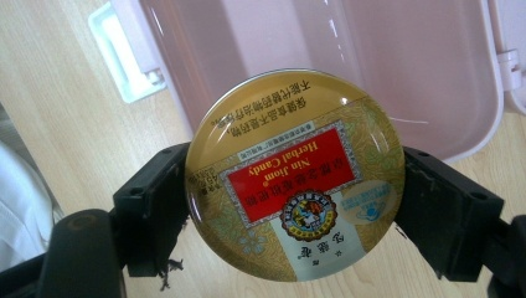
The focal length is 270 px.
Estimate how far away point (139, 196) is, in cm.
6.6
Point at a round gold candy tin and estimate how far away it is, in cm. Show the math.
Position in the image: (294, 159)
Endpoints: (186, 175), (403, 175)
Span in the image = 403 − 186 = 217 px
Actual span ≈ 6.7 cm
Distance = focal length × actual span ÷ span in the image = 270 × 6.7 ÷ 217 = 8.3 cm
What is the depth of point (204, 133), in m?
0.079
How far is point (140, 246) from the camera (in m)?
0.069
